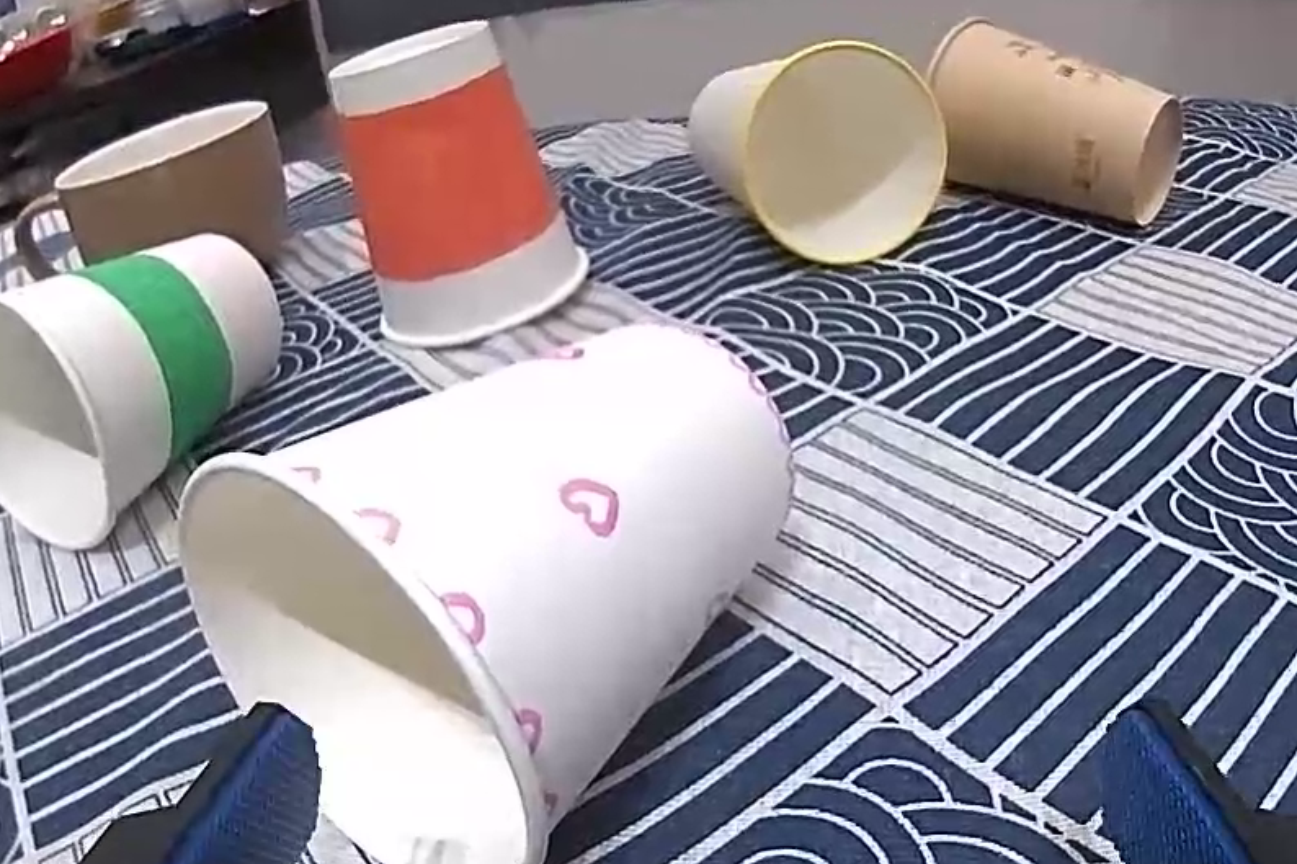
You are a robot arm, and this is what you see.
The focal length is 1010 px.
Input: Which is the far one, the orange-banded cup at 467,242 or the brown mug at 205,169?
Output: the brown mug
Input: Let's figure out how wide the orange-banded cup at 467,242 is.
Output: 6.0 centimetres
